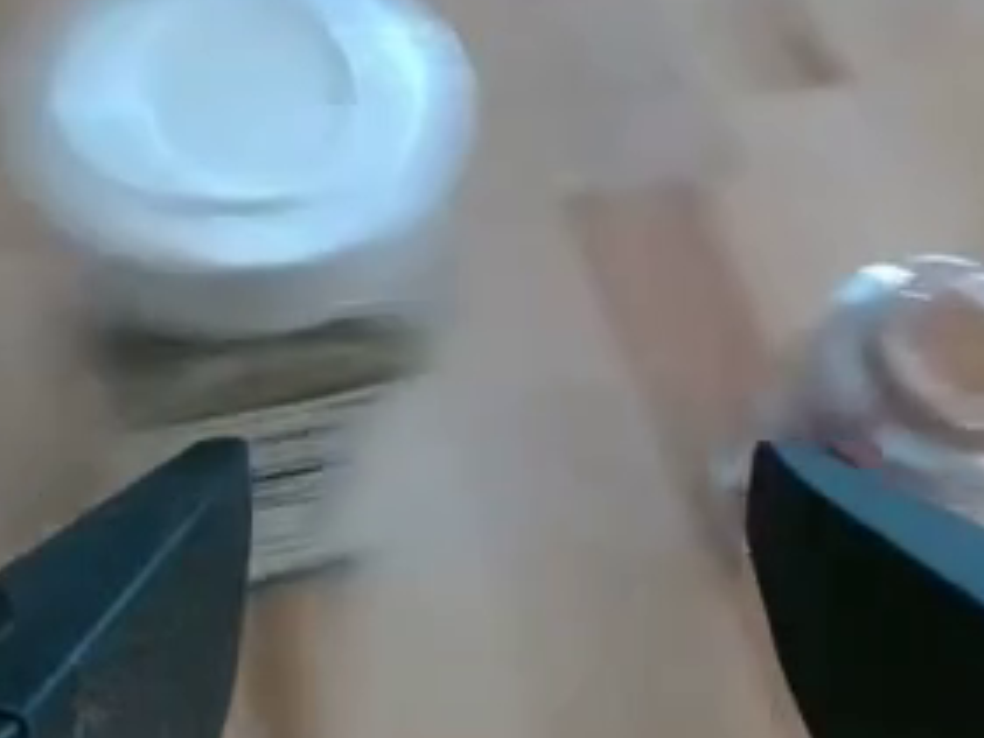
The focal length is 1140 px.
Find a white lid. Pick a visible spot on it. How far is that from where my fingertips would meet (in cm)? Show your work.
Where the fingertips would meet: pixel (509, 488), depth ≈ 10.9 cm
White lid: pixel (243, 124), depth ≈ 11.6 cm
Ahead = object depth − fingertip depth = 11.6 − 10.9 = 0.7 cm
Right of the fingertips ≈ -2.6 cm
Down from the fingertips ≈ -3.6 cm
Total distance = √(ahead² + right² + down²) = √(0.7² + (-2.6)² + (-3.6)²) = 4.5 cm
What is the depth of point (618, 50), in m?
0.279
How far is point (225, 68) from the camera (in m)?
0.119
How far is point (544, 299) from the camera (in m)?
0.237
